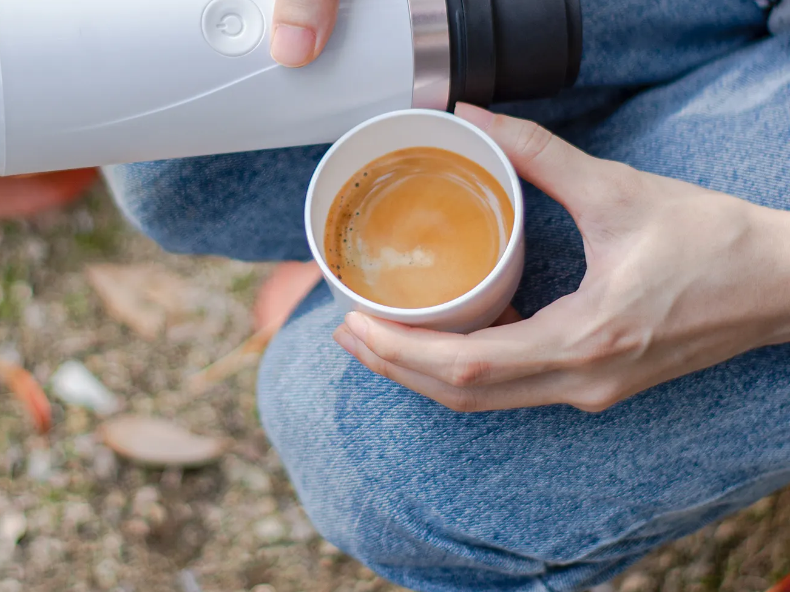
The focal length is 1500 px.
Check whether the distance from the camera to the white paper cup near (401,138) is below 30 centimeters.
No
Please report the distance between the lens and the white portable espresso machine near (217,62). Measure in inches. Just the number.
19.0
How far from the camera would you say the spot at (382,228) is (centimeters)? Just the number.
51.2
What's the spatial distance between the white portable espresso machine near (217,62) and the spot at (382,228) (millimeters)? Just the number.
83
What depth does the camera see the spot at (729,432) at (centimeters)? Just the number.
51.1
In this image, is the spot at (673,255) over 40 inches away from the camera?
No
